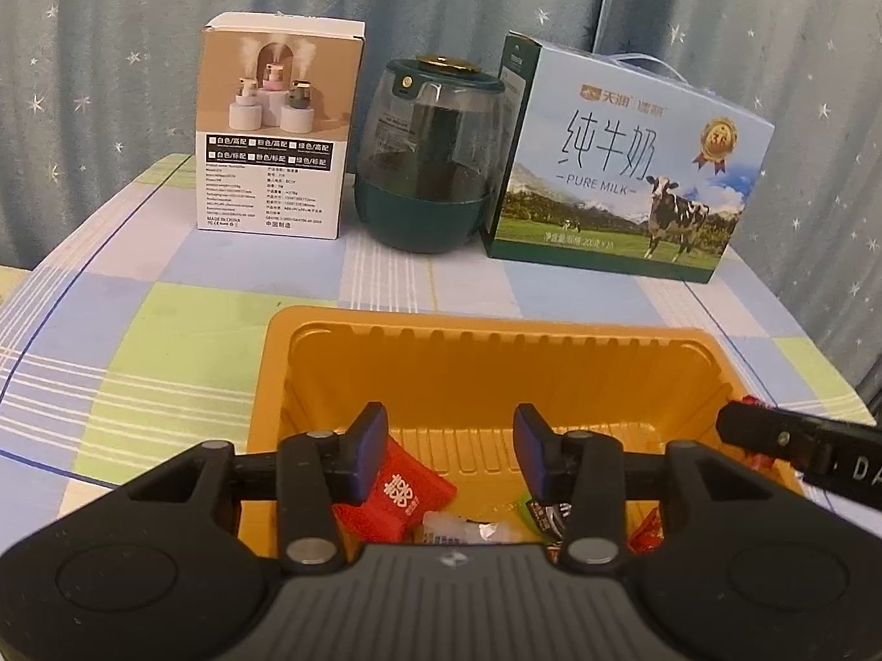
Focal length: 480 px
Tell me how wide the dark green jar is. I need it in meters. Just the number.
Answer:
0.121
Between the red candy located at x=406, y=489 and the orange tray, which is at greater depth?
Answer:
orange tray
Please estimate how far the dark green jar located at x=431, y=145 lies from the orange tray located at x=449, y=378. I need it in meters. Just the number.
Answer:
0.210
